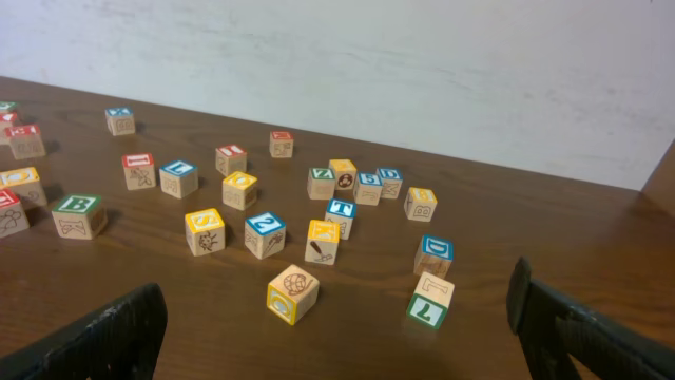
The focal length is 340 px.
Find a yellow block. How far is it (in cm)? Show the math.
Pixel: (205, 220)
Edges: (187, 224), (219, 217)
Size in the image = √((219 − 187)² + (224 − 217)²) = 33 px
Real size ≈ 2.9 cm
Distance = focal length × real size / size in the image = 340 × 2.9 / 33 = 29.9 cm
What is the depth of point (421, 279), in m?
0.301
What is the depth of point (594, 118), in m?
0.576
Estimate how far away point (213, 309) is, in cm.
27.8
